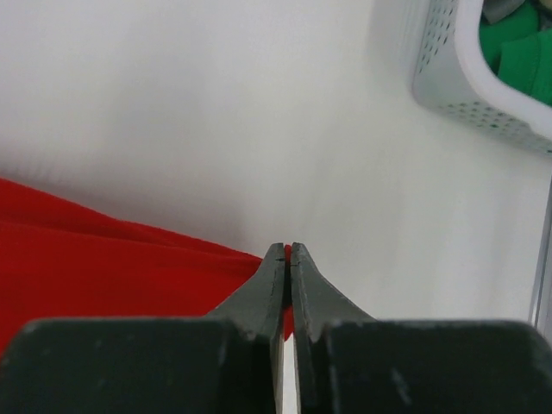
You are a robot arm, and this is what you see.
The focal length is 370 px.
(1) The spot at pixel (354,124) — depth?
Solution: Approx. 28.7 cm.
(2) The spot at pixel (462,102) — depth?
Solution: Approx. 24.9 cm.
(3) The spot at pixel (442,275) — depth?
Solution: Approx. 30.2 cm.
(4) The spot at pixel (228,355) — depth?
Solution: Approx. 3.6 cm.
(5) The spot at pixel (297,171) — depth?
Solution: Approx. 27.4 cm.
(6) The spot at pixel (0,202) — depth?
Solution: Approx. 22.3 cm.
